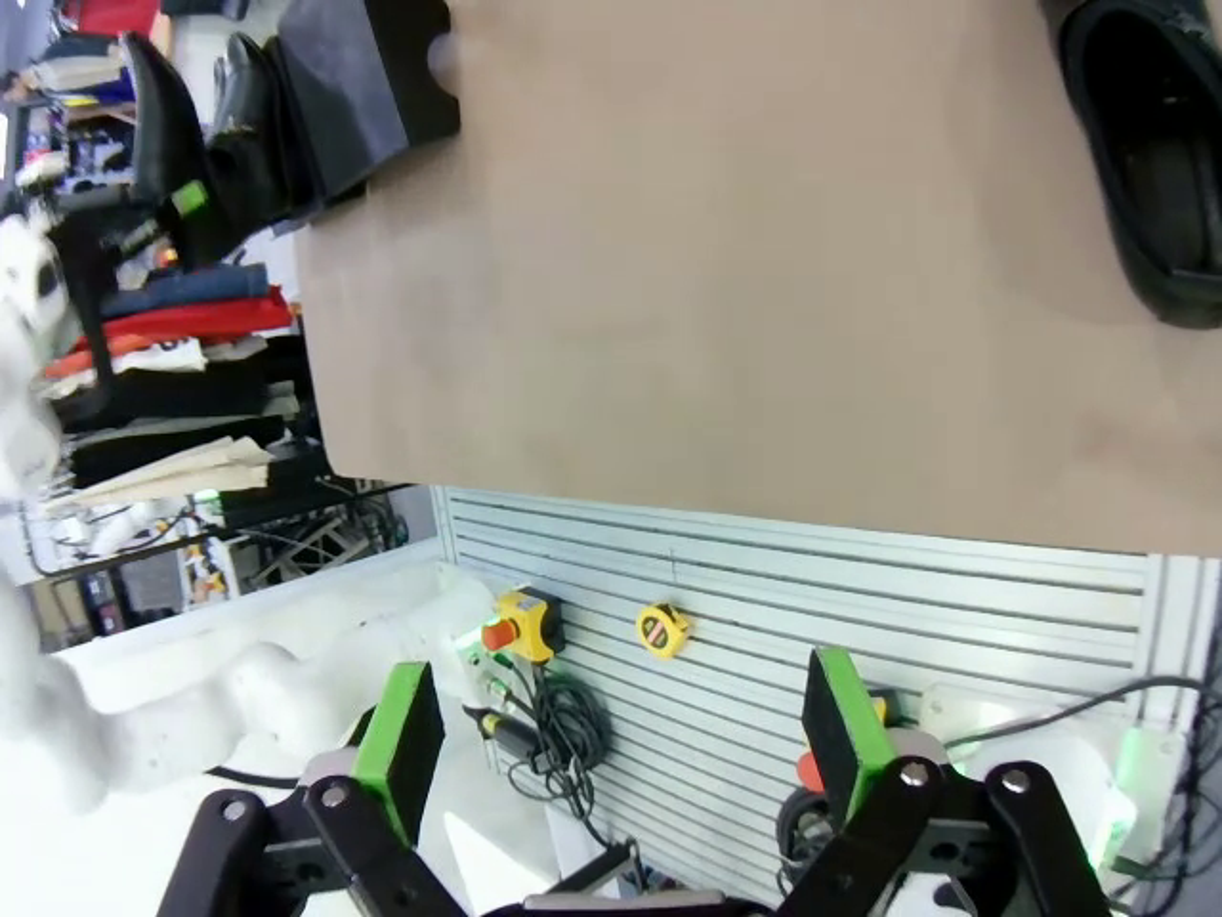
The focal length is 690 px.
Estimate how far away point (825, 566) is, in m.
0.61
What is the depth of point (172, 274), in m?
1.53
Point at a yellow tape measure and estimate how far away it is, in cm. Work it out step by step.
Location: (663, 629)
Edges: (642, 609), (680, 647)
Span in the image = √((680 - 642)² + (647 - 609)²) = 54 px
Physical span ≈ 6.0 cm
Distance = focal length · physical span / span in the image = 690 · 6.0 / 54 = 76.7 cm
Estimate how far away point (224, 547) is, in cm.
288.4
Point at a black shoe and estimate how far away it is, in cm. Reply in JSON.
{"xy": [1138, 58], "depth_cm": 19.0}
